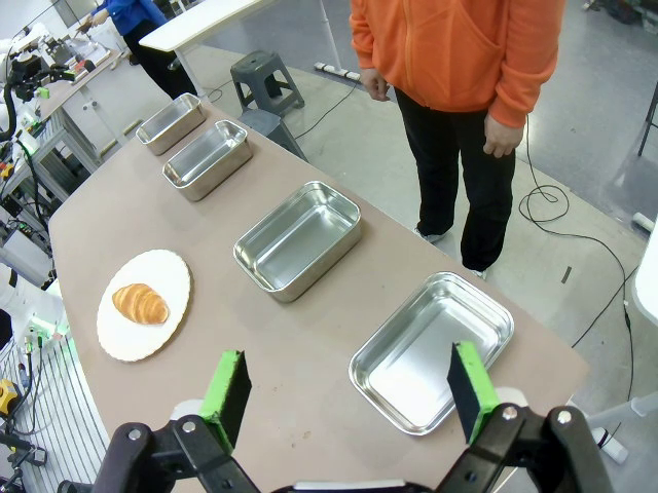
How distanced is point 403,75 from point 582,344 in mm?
1126

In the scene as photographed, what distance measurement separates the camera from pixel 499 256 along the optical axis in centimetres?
139.9

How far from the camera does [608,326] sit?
111.6 cm

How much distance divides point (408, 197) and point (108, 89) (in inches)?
130.86

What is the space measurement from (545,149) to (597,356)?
41.96 inches

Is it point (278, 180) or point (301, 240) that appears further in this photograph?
point (278, 180)

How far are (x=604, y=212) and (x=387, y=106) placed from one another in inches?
54.51

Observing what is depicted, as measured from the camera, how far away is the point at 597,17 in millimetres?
2196

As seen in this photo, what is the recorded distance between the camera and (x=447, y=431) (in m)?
0.394

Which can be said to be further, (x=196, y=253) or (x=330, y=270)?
(x=196, y=253)

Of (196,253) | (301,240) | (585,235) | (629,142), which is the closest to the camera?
(301,240)

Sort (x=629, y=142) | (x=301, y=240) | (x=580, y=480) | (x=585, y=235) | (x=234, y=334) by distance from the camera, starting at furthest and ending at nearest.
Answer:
(x=629, y=142) > (x=585, y=235) > (x=301, y=240) > (x=234, y=334) > (x=580, y=480)

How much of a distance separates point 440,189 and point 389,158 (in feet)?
2.214

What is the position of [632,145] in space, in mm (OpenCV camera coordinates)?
(1663, -599, 1479)

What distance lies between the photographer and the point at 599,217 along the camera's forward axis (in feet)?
4.425

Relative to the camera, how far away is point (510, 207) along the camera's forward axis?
1.081m

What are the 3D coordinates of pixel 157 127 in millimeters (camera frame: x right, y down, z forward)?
(-476, -352, 913)

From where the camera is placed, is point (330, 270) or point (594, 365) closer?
point (330, 270)

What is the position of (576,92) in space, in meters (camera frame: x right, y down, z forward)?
(1.525, -0.999, 1.777)

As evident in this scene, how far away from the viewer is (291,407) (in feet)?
1.509

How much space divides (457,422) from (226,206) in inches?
21.53

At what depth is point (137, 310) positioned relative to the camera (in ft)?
1.861

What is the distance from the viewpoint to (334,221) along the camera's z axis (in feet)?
1.982
